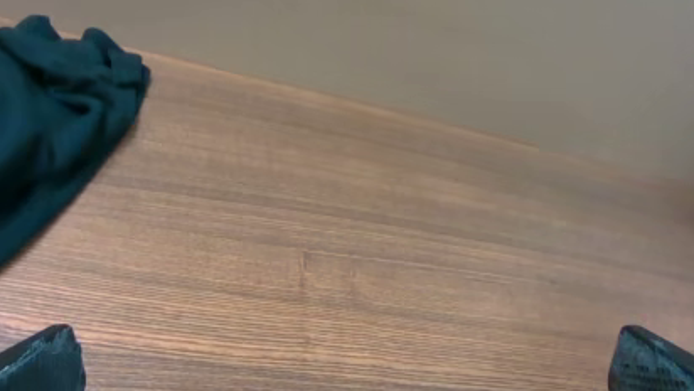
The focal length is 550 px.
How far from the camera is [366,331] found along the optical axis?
13.84 inches

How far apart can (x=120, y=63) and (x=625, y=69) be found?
1.863ft

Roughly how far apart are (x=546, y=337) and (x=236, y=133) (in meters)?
0.308

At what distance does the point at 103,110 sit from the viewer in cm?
41.2

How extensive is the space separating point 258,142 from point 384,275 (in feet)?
0.586

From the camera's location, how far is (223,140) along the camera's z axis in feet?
1.575

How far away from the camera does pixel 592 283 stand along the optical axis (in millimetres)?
482

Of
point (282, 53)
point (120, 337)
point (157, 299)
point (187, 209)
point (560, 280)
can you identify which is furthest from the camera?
point (282, 53)

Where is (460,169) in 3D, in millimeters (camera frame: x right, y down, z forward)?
(122, -29, 585)

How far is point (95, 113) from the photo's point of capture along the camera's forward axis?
398 mm

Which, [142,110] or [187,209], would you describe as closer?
[187,209]

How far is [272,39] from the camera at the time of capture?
1.912 ft

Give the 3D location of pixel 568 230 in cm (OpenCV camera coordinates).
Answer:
(22.2, 3.4, 54.9)

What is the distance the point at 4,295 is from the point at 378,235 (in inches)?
10.01

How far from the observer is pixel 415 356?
34.7 cm

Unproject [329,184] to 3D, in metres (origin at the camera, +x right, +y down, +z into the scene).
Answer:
(-0.015, -0.010, 0.477)

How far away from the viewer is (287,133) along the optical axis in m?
0.528

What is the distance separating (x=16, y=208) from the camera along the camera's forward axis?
32.5cm

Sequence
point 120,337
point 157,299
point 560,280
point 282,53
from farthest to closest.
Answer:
point 282,53
point 560,280
point 157,299
point 120,337

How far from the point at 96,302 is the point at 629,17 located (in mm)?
609

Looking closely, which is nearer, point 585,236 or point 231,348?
point 231,348

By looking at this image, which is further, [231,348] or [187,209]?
[187,209]

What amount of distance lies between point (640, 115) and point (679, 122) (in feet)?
0.197
